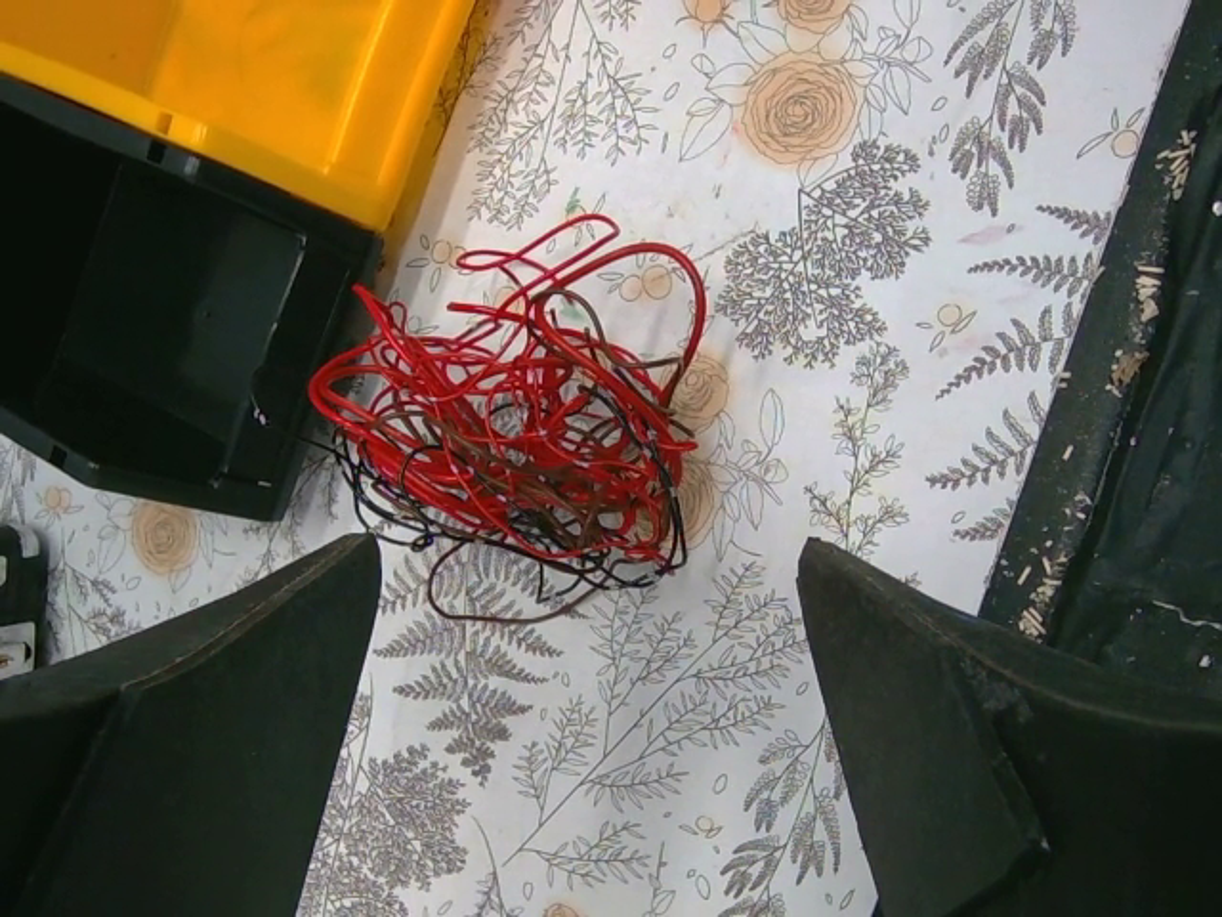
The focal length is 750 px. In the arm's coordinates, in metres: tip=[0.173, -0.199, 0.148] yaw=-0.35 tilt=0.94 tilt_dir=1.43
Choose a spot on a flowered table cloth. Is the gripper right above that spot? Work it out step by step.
Flowered table cloth: pixel (884, 176)
Going straight down, the gripper lands at: (690, 528)
Gap right in the picture: about 0.067 m
Gap up in the picture: about 0.121 m
Picture right, in the arm's axes = (cos(yaw), sin(yaw)) = (cos(-0.35), sin(-0.35)) = (0.939, -0.343)
Picture up, in the arm's axes = (-sin(yaw), cos(yaw)) = (0.343, 0.939)
Move = gap right * picture right + gap up * picture up = 0.067 * (0.939, -0.343) + 0.121 * (0.343, 0.939) = (0.104, 0.091) m
Goal = tip + move = (0.173, -0.199) + (0.104, 0.091) = (0.277, -0.108) m
Distance to move = sqrt(0.104^2 + 0.091^2) = 0.138 m
Lined up (within 0.02 m)? 0.138 >= 0.02, so no
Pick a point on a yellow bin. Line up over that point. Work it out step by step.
Yellow bin: pixel (302, 94)
Going straight down, the gripper lands at: (690, 528)
Gap right in the picture: about -0.168 m
Gap up in the picture: about 0.183 m
Picture right, in the arm's axes = (cos(yaw), sin(yaw)) = (cos(-0.35), sin(-0.35)) = (0.939, -0.343)
Picture up, in the arm's axes = (-sin(yaw), cos(yaw)) = (0.343, 0.939)
Move = gap right * picture right + gap up * picture up = -0.168 * (0.939, -0.343) + 0.183 * (0.343, 0.939) = (-0.095, 0.229) m
Goal = tip + move = (0.173, -0.199) + (-0.095, 0.229) = (0.078, 0.030) m
Distance to move = sqrt((-0.095)^2 + 0.229^2) = 0.248 m
Lined up before moving (within 0.02 m)? 0.248 >= 0.02, so no
